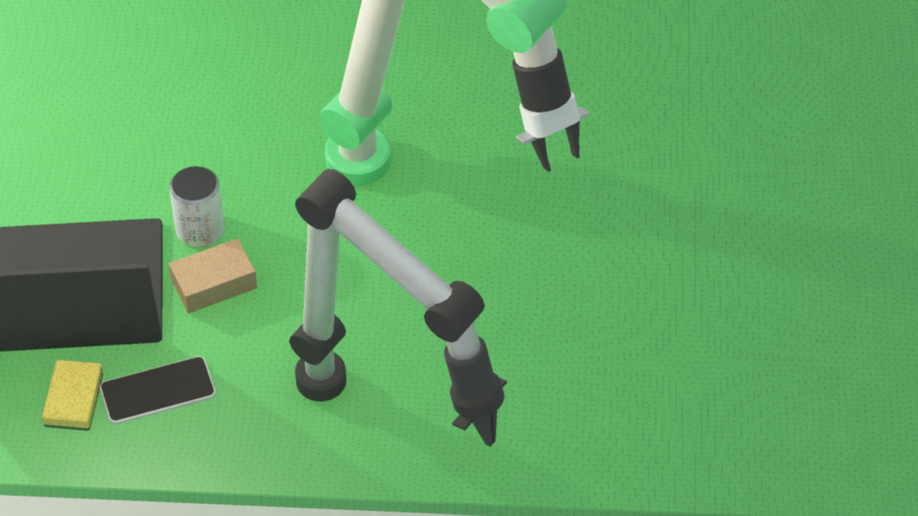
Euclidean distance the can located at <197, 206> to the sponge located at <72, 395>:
34 centimetres
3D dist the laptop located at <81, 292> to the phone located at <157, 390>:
19 centimetres
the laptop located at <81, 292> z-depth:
373 centimetres
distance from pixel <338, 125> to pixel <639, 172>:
47 centimetres
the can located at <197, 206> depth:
390 centimetres
